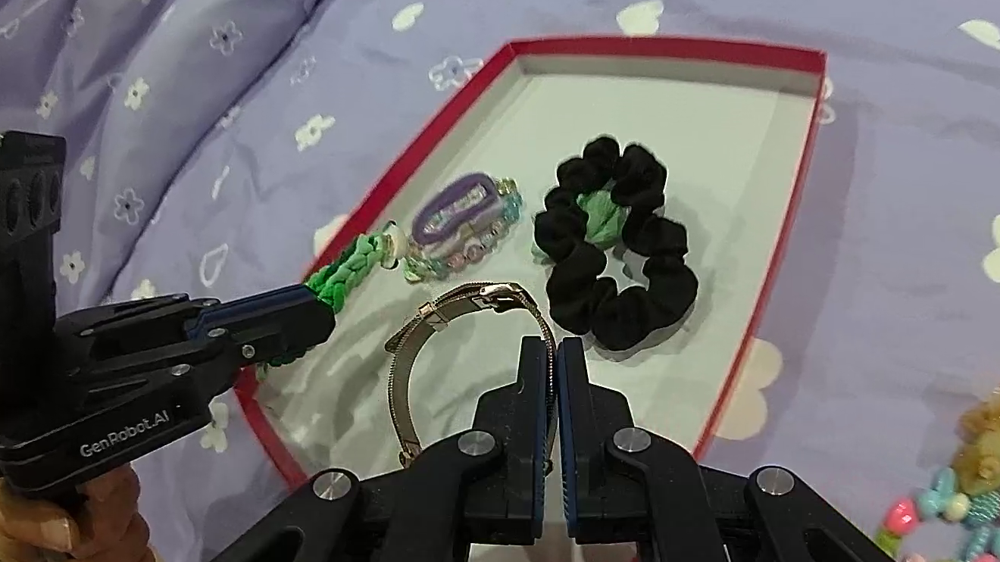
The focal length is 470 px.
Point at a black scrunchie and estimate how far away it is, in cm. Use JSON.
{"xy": [583, 302], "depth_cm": 17.1}
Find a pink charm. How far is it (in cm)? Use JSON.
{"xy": [895, 521], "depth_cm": 9.3}
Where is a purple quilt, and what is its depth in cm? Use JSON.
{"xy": [247, 1], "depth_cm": 46.6}
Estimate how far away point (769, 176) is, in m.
0.193
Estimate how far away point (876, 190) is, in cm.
16.6
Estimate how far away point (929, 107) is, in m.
0.170
